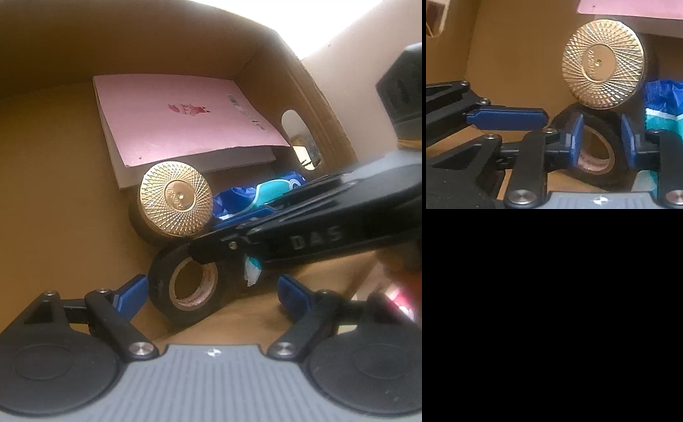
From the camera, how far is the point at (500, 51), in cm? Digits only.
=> 29
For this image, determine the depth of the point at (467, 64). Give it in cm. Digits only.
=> 33
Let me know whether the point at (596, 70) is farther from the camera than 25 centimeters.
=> No
